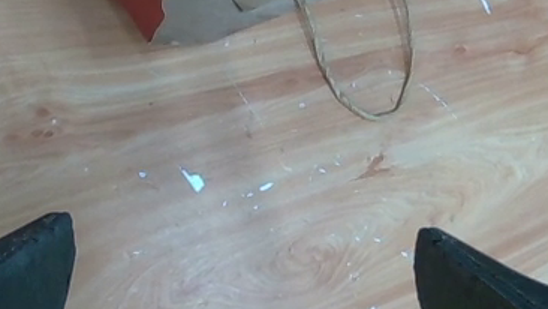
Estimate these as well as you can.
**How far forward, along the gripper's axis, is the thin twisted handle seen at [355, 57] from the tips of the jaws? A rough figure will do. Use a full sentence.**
Along the gripper's pointing direction, the thin twisted handle seen at [355, 57] lies ahead of the fingertips by 20 centimeters.

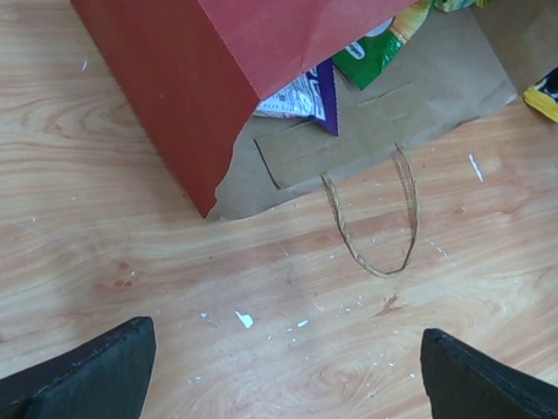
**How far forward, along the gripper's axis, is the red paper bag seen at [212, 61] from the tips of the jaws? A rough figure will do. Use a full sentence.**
Along the gripper's pointing direction, the red paper bag seen at [212, 61] lies ahead of the fingertips by 9 centimeters.

